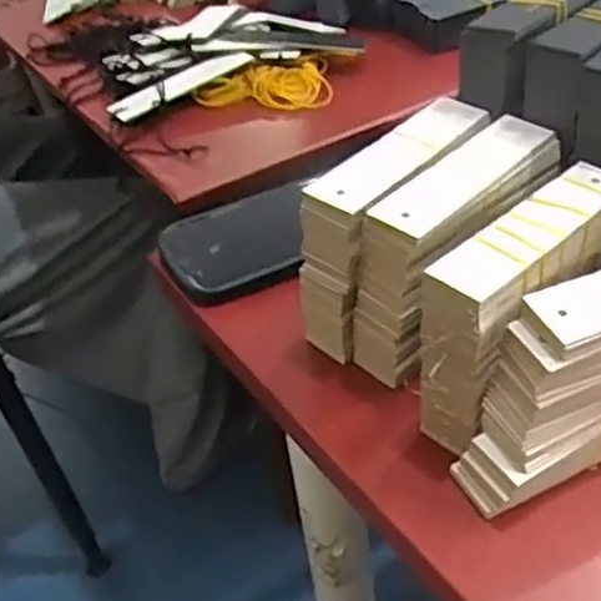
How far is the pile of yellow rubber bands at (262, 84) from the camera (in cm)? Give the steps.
Edge pixels: (193, 100), (328, 80)
True size ~ 11.6 cm
Size in the image = sqrt((328 - 193)**2 + (100 - 80)**2) = 136 px
Focal length ~ 810 px
Depth = focal length * true size / size in the image = 810 * 11.6 / 136 = 69.1 cm
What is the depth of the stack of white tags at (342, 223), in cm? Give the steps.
Edge pixels: (451, 96), (307, 341)
True size ~ 16.4 cm
Size in the image = sqrt((451 - 307)**2 + (341 - 96)**2) = 284 px
Depth = focal length * true size / size in the image = 810 * 16.4 / 284 = 46.8 cm
